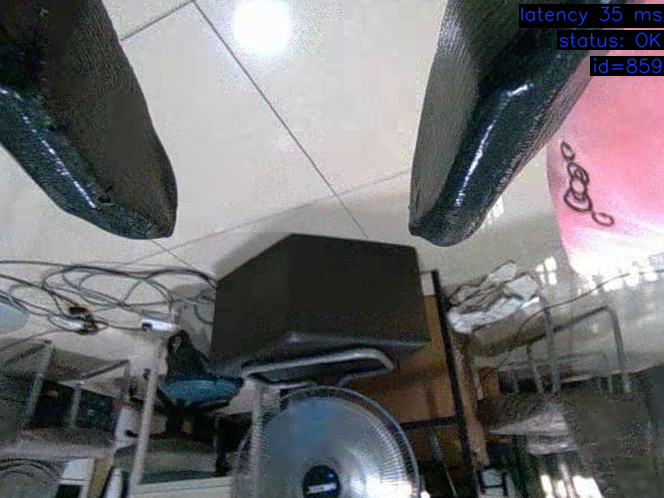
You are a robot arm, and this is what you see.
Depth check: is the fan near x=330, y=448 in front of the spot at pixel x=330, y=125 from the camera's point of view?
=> Nope
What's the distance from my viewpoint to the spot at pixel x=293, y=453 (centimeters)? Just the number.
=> 106.9
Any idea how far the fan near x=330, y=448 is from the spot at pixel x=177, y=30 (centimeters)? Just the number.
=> 90.3
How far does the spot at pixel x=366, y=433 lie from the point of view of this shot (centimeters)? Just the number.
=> 105.9
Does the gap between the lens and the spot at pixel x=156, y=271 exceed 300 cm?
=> Nope
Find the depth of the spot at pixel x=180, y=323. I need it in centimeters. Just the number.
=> 140.6
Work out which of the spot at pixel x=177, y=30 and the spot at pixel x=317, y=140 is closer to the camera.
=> spot at pixel x=177, y=30
